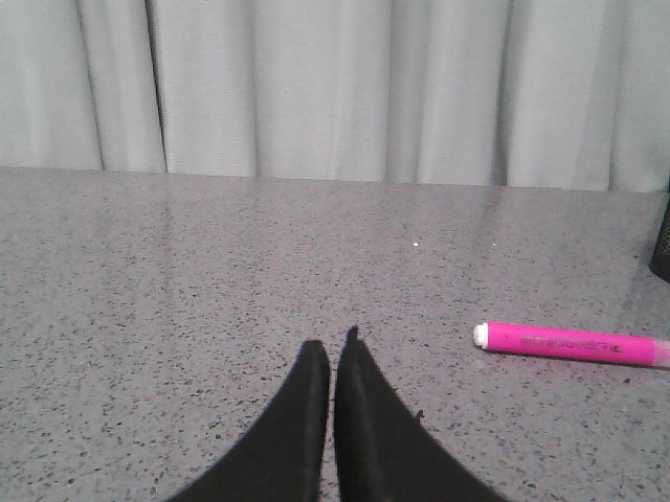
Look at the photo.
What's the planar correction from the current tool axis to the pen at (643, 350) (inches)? right by 6.9 inches / down by 3.7 inches
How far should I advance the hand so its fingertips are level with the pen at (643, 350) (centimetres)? 14.9 centimetres
